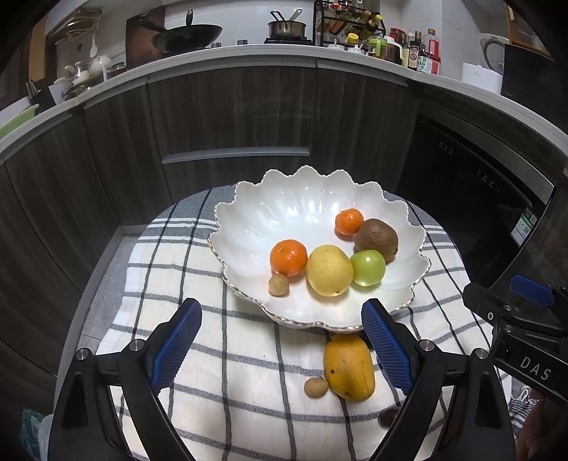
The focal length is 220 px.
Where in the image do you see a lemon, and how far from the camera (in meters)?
(329,270), 0.226 meters

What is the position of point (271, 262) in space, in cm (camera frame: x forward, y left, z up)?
(26.2, 1.2, -2.6)

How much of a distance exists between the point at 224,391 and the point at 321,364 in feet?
0.345

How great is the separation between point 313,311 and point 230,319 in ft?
0.315

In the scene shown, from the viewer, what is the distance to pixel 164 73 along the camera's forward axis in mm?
495

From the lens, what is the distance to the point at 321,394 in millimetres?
167

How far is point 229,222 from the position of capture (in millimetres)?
288

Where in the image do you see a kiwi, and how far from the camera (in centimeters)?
(375,239), 26.7 centimeters

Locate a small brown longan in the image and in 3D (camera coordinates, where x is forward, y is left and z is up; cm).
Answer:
(278, 284), at (24.0, 0.4, -4.9)

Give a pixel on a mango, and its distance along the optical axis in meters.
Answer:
(350, 367), 0.170 meters

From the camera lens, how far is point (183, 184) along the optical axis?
0.826 m

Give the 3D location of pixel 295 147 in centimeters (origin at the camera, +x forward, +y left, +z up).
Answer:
(75.4, -5.4, 34.7)

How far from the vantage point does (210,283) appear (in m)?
0.273

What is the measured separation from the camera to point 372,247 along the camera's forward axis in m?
0.269

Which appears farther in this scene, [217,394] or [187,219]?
[187,219]

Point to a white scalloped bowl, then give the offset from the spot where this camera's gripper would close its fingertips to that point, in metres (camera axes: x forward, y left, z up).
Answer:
[312,199], offset (0.236, -0.054, 0.107)

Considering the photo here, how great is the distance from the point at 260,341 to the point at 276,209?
0.209m

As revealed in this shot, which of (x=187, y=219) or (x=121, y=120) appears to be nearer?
(x=187, y=219)

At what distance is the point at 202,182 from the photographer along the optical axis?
82.5cm

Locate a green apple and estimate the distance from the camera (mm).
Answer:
(367, 267), 240 mm

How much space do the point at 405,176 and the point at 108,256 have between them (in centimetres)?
143.2

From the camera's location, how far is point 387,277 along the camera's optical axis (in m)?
0.265

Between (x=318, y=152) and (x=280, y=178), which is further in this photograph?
(x=318, y=152)
